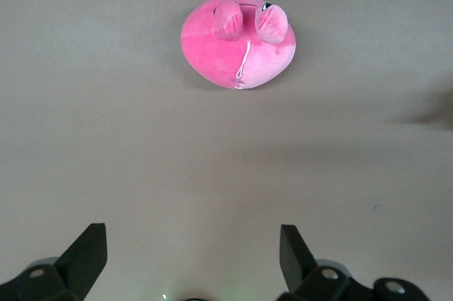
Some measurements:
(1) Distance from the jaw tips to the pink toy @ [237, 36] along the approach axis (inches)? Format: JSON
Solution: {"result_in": 10.8}
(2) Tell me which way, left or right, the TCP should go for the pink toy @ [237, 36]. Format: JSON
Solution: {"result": "right"}
